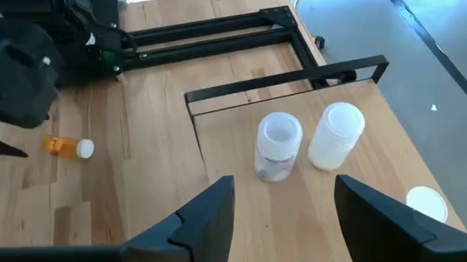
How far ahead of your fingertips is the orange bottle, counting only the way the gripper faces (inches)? 11
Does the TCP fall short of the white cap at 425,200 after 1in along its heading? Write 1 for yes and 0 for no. 1
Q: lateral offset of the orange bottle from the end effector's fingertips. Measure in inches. 11 to the left
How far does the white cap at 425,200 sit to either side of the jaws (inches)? 4 to the right
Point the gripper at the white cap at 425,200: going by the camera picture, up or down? down
